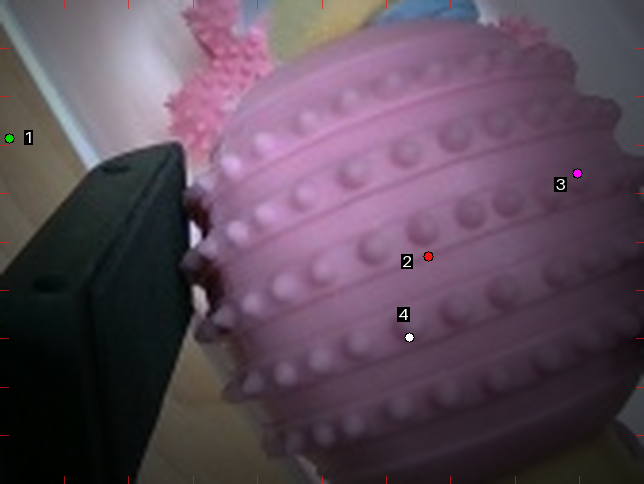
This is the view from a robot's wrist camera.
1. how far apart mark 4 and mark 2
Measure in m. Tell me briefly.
Approximately 0.008 meters.
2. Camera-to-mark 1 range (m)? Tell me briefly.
Maybe 0.266 meters.
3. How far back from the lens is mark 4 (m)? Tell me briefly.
Roughly 0.078 meters.
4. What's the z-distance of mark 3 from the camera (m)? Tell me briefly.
The camera is 0.082 meters from mark 3.
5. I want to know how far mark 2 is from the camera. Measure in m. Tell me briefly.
It's about 0.079 meters away.
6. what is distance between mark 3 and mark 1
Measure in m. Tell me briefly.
I'd say 0.223 meters.
